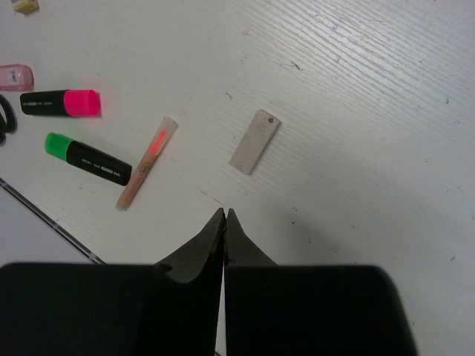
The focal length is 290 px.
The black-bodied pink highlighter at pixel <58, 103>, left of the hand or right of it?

Left!

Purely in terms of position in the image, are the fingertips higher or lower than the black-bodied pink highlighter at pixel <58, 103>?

Lower.

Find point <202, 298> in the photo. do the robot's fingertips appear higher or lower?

Higher.

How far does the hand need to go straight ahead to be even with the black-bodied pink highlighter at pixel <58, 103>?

Approx. 17.1 centimeters.

